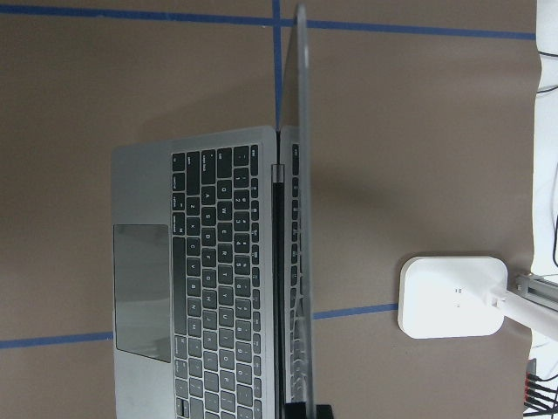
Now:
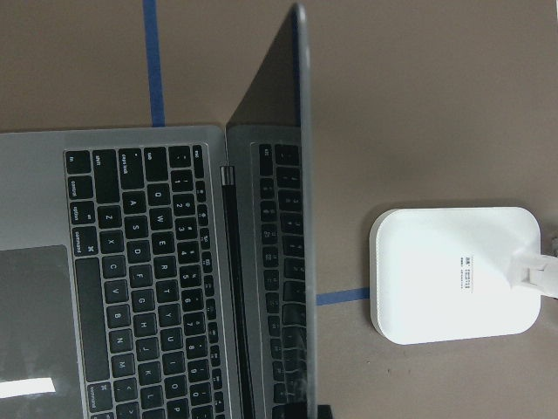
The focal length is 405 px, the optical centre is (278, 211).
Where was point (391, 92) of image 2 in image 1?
[421, 183]
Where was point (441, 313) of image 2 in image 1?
[441, 321]
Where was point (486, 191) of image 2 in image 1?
[475, 246]
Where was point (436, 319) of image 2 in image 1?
[437, 325]
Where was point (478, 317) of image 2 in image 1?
[463, 324]
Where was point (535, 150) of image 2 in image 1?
[510, 220]
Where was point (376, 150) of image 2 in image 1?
[408, 219]
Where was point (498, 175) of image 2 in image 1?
[484, 236]
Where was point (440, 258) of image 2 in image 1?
[443, 288]
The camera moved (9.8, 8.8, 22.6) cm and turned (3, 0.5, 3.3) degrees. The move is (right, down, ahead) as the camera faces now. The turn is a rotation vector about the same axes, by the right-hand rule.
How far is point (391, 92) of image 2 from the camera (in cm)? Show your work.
Match in image 1: (421, 183)
Lens distortion: small
Without the rotation = (421, 183) rotated by (-3, -0.5, -3.3) degrees = (415, 196)
Shift in y = 196 - 92 = 104 px
Pixels from centre = 196 - 211 = -15 px
Depth = (focal length · move down - pixels from centre · move ahead) / shift = (405 · 8.8 - (-15) · 22.6) / 104 = (3564 - (-339)) / 104 = 3903 / 104 = 37.5 cm
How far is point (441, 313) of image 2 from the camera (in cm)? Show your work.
Match in image 1: (441, 321)
Lens distortion: small
Without the rotation = (441, 321) rotated by (-3, -0.5, -3.3) degrees = (446, 334)
Shift in y = 334 - 313 = 21 px
Pixels from centre = 334 - 211 = 123 px
Depth = (focal length · move down - pixels from centre · move ahead) / shift = (405 · 8.8 - 123 · 22.6) / 21 = (3564 - 2779.8) / 21 = 784.2 / 21 = 37.3 cm
